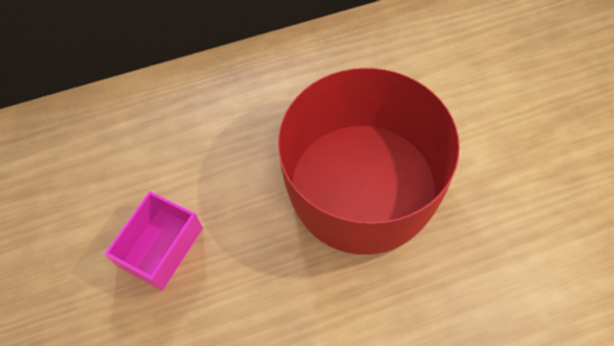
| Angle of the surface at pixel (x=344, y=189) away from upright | 90° |
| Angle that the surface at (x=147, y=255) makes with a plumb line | 90° |
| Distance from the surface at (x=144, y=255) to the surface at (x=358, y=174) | 32 cm |
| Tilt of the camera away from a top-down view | 28° |
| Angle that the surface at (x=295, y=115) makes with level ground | 89° |
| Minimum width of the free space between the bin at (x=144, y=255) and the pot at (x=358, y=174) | 12 cm |
